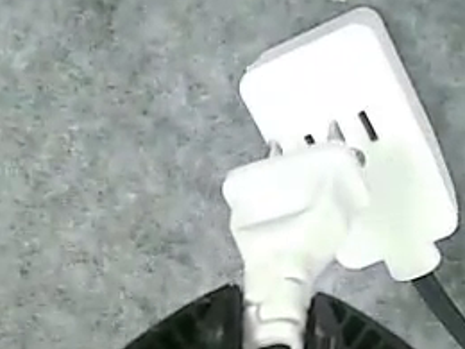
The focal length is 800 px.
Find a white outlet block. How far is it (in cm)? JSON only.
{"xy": [342, 74], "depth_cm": 15.5}
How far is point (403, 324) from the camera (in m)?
0.208
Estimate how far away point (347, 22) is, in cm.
15.6
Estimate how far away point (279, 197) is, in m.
0.124
